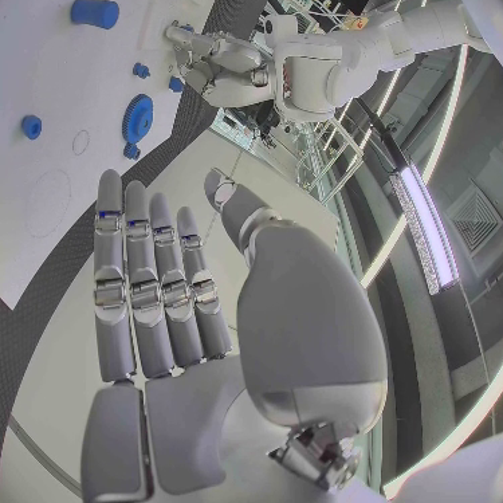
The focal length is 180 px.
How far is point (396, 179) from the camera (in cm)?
51.2
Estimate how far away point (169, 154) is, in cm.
47.7
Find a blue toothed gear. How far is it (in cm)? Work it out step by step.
Pixel: (137, 120)
Opposite edges: (131, 144), (144, 95)
Size in pixels = √((144 - 131)² + (144 - 95)²) = 51 px
Real size ≈ 6.2 cm
Distance = focal length × real size / size in pixels = 180 × 6.2 / 51 = 21.9 cm
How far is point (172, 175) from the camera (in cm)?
131.3
